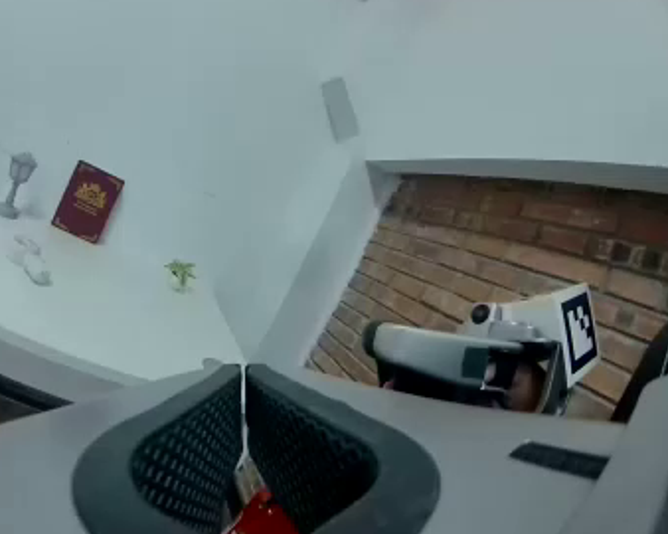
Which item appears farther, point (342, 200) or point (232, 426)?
point (342, 200)

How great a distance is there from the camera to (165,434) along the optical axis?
0.196 feet

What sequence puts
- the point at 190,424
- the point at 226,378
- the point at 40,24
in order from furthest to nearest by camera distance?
the point at 40,24 > the point at 226,378 > the point at 190,424

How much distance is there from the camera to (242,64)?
0.831 m

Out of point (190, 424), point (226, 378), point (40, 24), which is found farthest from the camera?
point (40, 24)

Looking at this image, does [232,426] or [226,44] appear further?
[226,44]

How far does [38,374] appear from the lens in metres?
0.302

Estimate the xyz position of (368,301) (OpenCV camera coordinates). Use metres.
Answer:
(0.113, 0.112, 1.007)

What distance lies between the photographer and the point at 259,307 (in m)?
1.046

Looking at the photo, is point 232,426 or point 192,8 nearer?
point 232,426

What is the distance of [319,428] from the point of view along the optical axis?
0.075 metres

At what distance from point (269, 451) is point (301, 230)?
98.4 cm

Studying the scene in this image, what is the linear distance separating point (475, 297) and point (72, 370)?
33.43 inches

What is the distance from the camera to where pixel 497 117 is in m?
0.693

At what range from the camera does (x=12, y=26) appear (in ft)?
1.213

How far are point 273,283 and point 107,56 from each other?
952 millimetres

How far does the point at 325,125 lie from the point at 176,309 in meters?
0.841

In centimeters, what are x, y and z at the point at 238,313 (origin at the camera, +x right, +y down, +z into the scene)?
(-34.7, 18.0, 107.4)

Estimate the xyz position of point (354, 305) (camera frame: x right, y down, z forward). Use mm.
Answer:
(71, 130, 1043)

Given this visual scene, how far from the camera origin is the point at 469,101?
76.5cm

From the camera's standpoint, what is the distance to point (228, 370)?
0.095 m

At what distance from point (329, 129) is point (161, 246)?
0.757m

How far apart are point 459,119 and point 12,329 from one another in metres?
1.071
